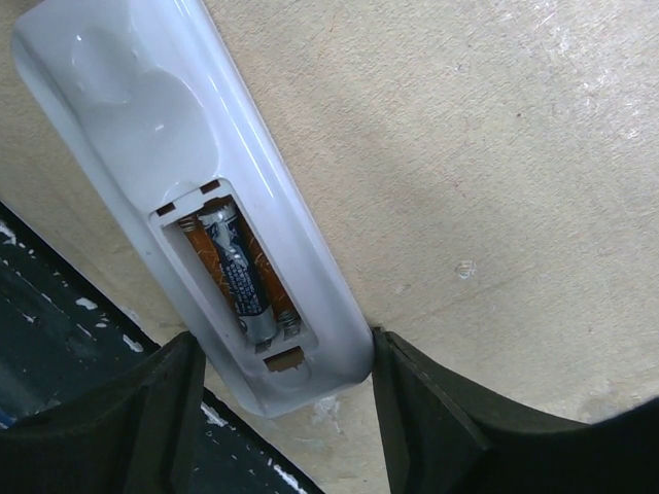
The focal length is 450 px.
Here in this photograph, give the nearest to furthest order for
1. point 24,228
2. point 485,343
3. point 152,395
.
point 152,395 < point 24,228 < point 485,343

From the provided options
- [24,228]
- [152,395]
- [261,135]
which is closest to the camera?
[152,395]

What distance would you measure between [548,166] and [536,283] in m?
0.04

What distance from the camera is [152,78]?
10.1cm

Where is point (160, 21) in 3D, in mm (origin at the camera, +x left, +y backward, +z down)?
(38, -98, -51)

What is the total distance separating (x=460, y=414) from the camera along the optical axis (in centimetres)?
7.5

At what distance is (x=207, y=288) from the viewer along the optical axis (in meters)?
0.12

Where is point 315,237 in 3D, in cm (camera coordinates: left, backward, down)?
(0.4, -12.5, -0.3)

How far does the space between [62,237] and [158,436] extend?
83 mm

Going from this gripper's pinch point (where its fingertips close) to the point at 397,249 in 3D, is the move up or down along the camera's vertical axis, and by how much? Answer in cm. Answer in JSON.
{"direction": "up", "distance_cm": 2.7}

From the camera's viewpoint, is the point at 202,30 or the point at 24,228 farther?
the point at 24,228

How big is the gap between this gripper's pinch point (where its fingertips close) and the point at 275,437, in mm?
49

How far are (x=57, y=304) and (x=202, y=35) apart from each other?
100 millimetres

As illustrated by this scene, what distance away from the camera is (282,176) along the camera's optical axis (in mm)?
117

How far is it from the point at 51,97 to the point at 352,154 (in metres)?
0.08

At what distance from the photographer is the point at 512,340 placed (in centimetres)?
15.7

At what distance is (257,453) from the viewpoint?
16.8 cm

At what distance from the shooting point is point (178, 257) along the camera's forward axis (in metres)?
0.12

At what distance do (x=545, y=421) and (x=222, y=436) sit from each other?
12.5 centimetres

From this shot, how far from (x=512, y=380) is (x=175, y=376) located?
4.66 inches

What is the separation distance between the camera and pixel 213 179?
11.1cm

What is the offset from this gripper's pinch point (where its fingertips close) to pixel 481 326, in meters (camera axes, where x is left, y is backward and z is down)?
(-0.064, -0.007, -0.001)

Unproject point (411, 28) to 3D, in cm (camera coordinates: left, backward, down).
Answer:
(-2.2, -12.1, -5.8)

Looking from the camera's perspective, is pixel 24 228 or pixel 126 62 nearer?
pixel 126 62

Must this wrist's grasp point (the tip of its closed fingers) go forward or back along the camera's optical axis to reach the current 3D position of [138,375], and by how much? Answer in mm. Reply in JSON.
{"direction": "back", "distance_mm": 54}

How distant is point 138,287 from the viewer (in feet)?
0.47
